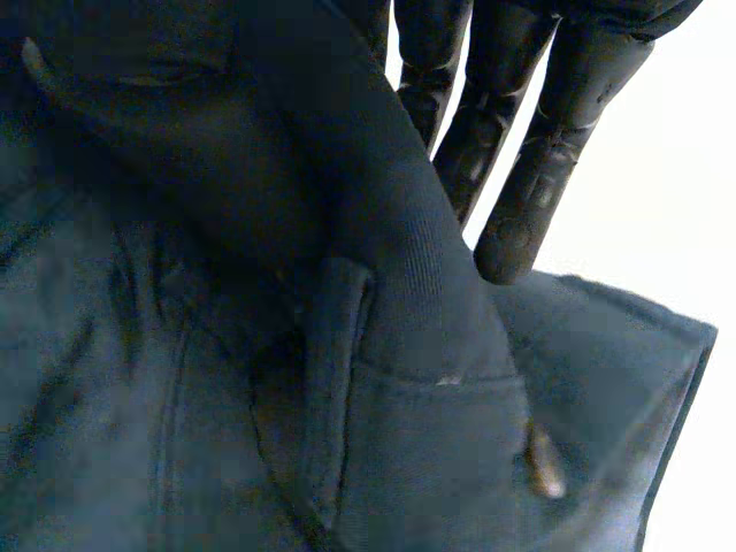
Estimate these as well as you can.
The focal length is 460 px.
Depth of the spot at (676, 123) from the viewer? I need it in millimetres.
514 millimetres

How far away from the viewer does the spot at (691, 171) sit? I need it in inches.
20.2 inches

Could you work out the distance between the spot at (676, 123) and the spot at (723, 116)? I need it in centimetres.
4.2 centimetres

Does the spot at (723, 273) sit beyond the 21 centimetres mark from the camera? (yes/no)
yes

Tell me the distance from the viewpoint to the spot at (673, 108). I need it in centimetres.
51.3 centimetres

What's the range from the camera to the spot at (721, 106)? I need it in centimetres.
48.8 centimetres

